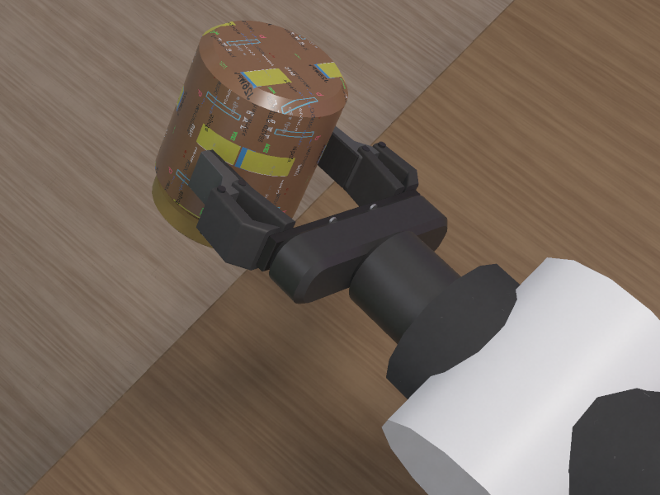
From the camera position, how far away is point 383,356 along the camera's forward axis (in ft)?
3.12

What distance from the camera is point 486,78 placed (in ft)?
3.42

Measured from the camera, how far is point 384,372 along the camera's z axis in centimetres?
94.7

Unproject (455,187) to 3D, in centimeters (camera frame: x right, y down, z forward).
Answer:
(9.3, -4.4, 100.5)

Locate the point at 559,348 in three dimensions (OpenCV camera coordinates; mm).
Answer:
(108, 48, 642)

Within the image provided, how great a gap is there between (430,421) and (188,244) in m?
1.21

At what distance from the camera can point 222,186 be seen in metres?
0.70

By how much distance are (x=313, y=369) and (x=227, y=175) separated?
0.27 m

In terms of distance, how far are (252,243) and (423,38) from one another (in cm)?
128.3

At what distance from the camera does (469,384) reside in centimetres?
64.5

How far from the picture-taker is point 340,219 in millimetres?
726

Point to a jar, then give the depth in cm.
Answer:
[249, 118], 72.0 cm

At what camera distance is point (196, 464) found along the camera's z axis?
3.046ft

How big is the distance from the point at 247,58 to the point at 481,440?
0.812ft

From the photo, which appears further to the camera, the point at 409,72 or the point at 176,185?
the point at 409,72

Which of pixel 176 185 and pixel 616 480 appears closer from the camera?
pixel 616 480

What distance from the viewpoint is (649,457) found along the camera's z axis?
24.01 inches

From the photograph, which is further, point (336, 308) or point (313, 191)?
point (313, 191)
